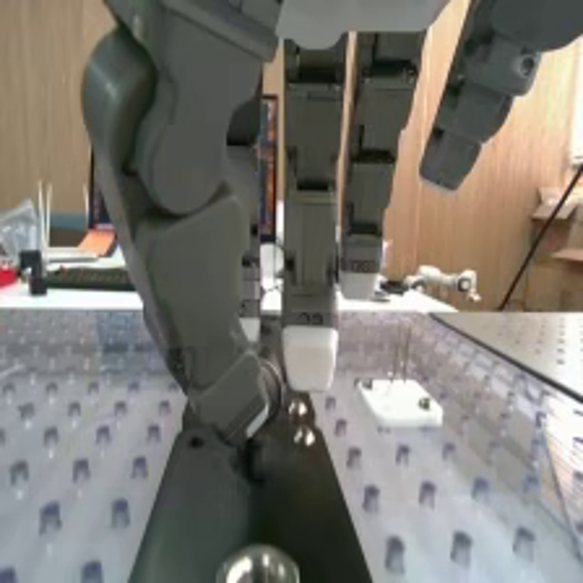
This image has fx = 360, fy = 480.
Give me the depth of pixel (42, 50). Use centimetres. 236.3 cm
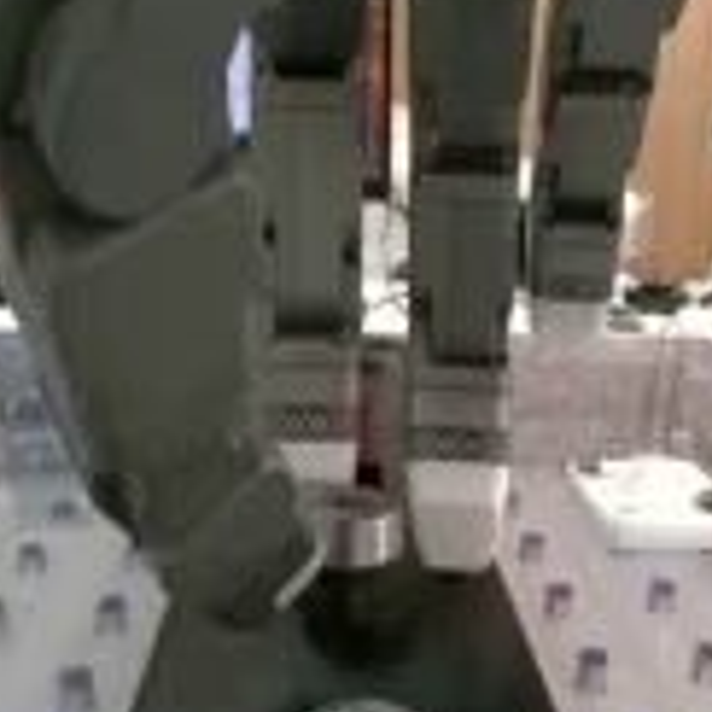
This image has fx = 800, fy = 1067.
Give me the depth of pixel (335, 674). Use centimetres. 13.1 cm
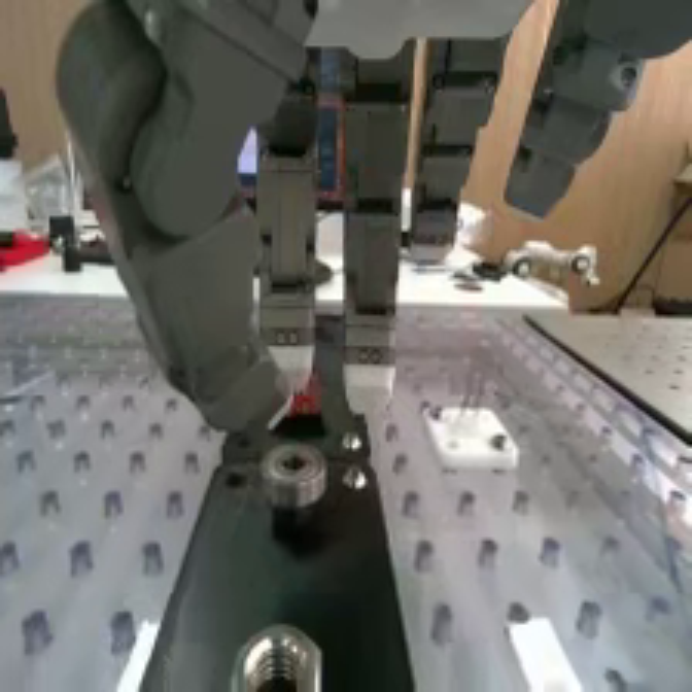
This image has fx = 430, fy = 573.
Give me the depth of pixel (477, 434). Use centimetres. 20.9 cm
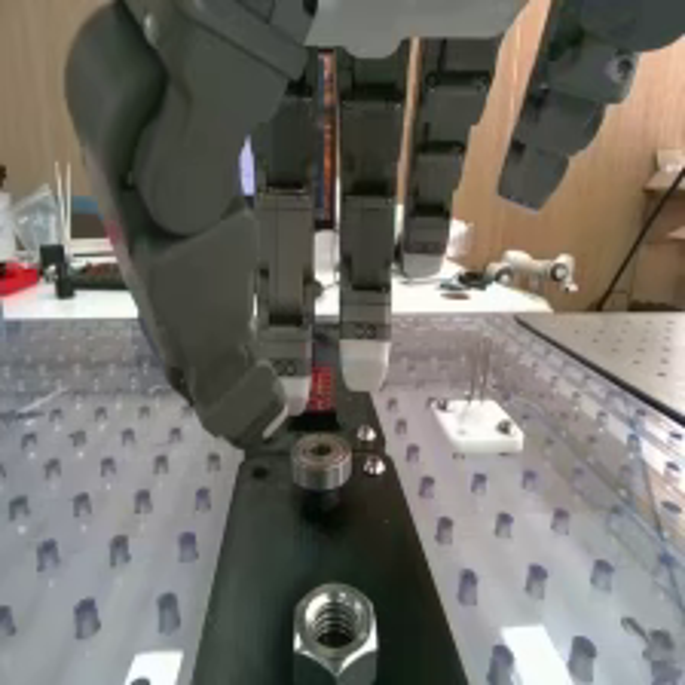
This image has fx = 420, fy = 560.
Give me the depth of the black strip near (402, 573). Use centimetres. 12.9 cm
